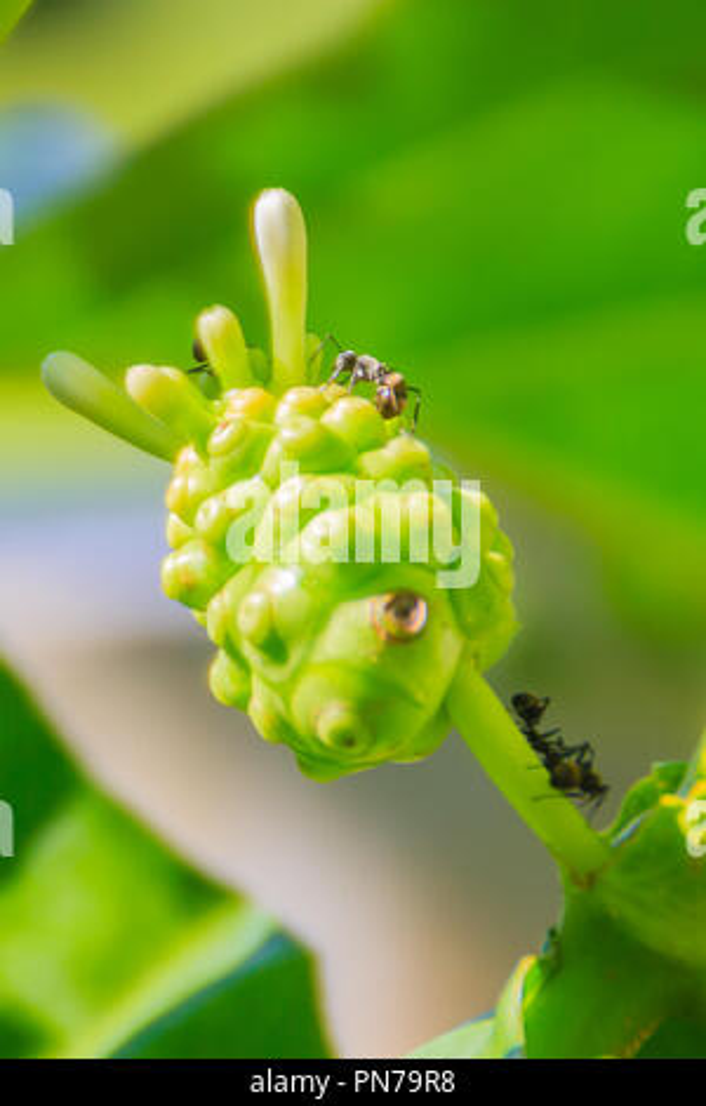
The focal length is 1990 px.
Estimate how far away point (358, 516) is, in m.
0.11
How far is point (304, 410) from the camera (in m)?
0.11
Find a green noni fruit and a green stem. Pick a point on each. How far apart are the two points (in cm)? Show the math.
Green noni fruit: at (309, 530), depth ≈ 10.6 cm
Green stem: at (523, 775), depth ≈ 11.8 cm
Difference in the image plane ≈ 1.9 cm
Depth difference = 11.8 − 10.6 = 1.2 cm
Distance = √(difference in the image plane² + depth difference²) = √(1.9² + 1.2²) = 2.2 cm
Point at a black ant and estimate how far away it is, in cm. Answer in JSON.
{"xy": [561, 754], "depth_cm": 13.7}
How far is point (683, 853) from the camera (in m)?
0.12
